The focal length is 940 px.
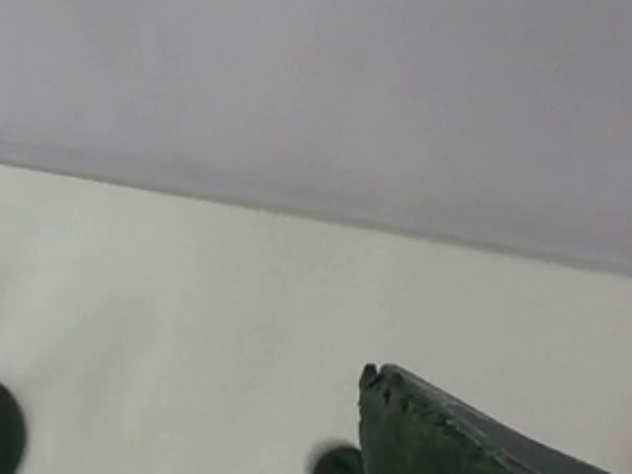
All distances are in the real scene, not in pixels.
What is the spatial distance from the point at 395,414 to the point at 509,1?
1.419ft

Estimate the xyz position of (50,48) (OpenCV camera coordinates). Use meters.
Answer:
(-0.188, -0.135, 0.651)

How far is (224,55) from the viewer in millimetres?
615

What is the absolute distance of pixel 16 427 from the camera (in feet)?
1.89

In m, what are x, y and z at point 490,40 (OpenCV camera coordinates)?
(0.091, -0.108, 0.555)

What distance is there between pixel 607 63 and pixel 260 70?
0.20 meters

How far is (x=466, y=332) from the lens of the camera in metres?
0.62

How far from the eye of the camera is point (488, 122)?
600 mm

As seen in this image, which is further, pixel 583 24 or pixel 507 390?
pixel 507 390

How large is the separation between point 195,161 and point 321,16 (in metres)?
0.17

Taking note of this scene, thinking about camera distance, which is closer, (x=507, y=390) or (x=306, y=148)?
(x=507, y=390)

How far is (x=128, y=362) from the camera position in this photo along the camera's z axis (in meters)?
0.62

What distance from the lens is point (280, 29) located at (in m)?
0.59

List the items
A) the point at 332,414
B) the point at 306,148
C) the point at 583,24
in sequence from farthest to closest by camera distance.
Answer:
the point at 306,148
the point at 332,414
the point at 583,24

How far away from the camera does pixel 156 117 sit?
0.68 m

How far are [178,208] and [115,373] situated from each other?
5.82 inches

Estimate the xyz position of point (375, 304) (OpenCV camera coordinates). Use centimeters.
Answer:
(3.6, 4.5, 63.8)

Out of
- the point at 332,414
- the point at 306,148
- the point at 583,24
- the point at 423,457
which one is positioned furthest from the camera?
the point at 306,148

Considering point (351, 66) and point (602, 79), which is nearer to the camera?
point (602, 79)

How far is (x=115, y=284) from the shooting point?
660 millimetres

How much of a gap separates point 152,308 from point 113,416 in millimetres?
87

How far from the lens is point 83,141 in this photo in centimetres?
71.9

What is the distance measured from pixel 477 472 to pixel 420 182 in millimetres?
552
